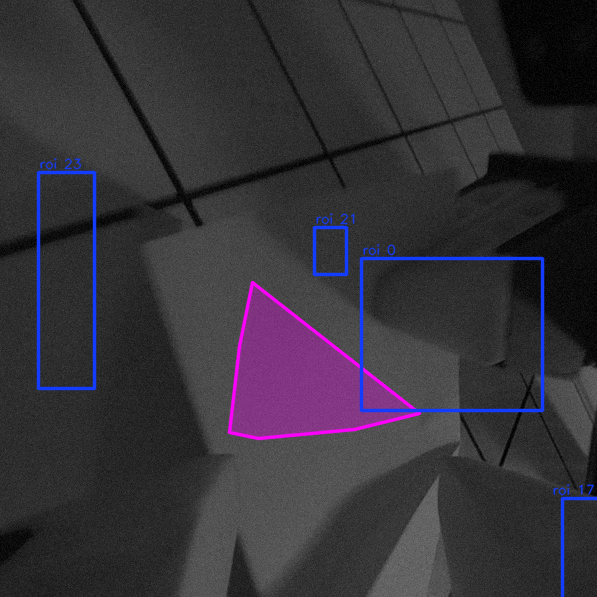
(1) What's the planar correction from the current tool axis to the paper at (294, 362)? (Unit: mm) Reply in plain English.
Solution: Needs 10 mm to the left and 5 mm up to point at the paper at (294, 362).
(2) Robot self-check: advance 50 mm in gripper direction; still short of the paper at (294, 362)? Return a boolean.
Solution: False
